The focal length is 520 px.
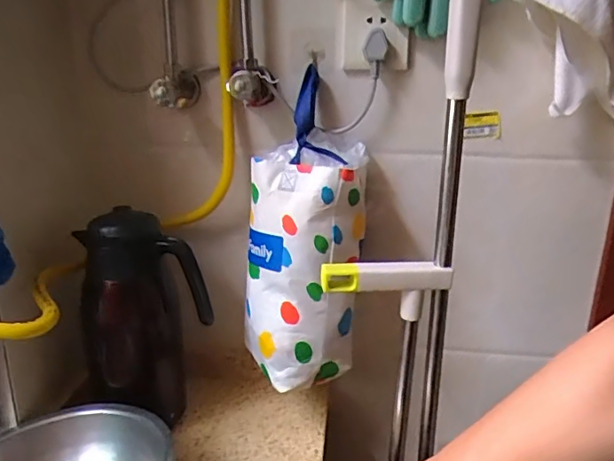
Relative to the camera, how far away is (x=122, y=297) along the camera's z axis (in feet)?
2.067

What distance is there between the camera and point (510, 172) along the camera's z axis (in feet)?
2.274

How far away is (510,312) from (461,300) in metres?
0.075

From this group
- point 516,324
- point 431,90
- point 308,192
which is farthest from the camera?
point 516,324

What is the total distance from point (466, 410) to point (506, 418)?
16.74 inches

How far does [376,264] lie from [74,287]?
0.387 metres

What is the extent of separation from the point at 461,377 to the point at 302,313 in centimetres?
29.8

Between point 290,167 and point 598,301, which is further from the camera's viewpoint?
point 598,301

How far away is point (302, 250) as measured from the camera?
2.045 feet

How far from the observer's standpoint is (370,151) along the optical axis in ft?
2.291

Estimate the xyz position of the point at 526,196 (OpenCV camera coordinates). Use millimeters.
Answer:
(298, -46, 711)

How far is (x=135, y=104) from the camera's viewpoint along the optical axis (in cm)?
66.9

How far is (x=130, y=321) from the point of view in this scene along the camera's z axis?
652mm

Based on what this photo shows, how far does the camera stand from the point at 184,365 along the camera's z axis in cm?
79.2

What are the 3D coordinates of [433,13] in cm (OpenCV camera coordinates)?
(14.8, -25.3, 61.3)

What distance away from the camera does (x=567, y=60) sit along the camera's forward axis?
0.613 metres

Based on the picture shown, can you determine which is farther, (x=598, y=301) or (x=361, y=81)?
(x=598, y=301)

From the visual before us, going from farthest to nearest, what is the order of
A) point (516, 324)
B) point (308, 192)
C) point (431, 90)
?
1. point (516, 324)
2. point (431, 90)
3. point (308, 192)

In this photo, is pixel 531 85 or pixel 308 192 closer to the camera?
pixel 308 192

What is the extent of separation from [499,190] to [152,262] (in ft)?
1.513

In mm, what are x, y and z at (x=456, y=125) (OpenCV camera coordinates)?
(147, -103, 515)

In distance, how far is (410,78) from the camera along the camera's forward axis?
671 millimetres

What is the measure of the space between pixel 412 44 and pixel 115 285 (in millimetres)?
465
